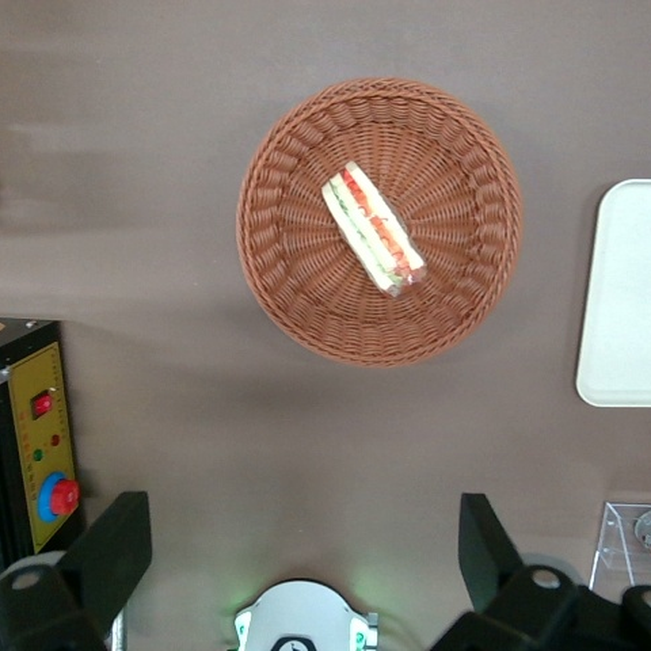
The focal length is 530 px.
Question: What forward advance puts the fingertips level with the round reddish-brown wicker basket near 277,271? Tell me briefly.
Answer: That'd be 43.6 cm.

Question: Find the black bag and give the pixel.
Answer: I can't answer that: there isn't a black bag in the photo.

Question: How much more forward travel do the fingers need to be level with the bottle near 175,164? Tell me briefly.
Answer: No bottle in view, so I can't say.

Question: Find the left/right offset of the sandwich near 375,231 relative to the tips of the gripper. Tell me briefly.
Answer: 3.9 cm to the right, approximately.

